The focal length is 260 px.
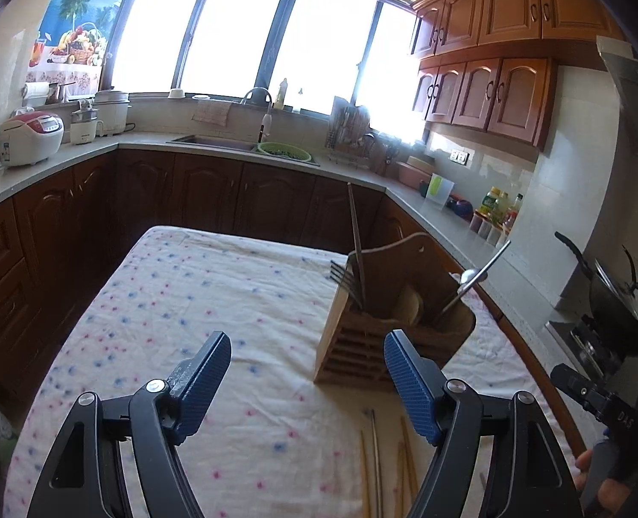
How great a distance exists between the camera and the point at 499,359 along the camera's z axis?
1.321ft

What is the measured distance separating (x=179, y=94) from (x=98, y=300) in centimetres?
179.0

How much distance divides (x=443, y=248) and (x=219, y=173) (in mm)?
1041

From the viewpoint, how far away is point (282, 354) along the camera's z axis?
0.31 m

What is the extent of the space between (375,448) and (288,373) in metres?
0.14

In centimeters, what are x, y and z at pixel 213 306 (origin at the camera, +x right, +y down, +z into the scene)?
(-15.0, 6.8, 35.1)

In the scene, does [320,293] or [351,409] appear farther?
[320,293]

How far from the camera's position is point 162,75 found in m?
1.38

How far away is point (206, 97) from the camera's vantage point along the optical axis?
4.890 feet

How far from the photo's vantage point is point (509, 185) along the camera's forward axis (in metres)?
1.07

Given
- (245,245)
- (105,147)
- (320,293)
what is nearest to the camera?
(320,293)

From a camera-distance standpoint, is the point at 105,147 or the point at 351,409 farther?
the point at 105,147

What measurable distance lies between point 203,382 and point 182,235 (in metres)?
0.47

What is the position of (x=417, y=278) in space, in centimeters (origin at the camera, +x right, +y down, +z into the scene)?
(11.2, 2.2, 28.6)

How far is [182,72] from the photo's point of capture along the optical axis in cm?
141.3

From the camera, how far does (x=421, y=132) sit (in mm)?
1856

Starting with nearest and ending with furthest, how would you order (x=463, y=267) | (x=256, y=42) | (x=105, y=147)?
(x=463, y=267), (x=105, y=147), (x=256, y=42)

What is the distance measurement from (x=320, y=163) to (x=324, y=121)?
0.46m

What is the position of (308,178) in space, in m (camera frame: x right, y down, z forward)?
(-0.051, -0.396, 1.255)

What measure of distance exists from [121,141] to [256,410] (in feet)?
4.85

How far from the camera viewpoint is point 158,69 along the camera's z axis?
1.34m

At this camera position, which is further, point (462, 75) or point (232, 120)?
point (232, 120)

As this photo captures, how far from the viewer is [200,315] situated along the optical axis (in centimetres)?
32.7
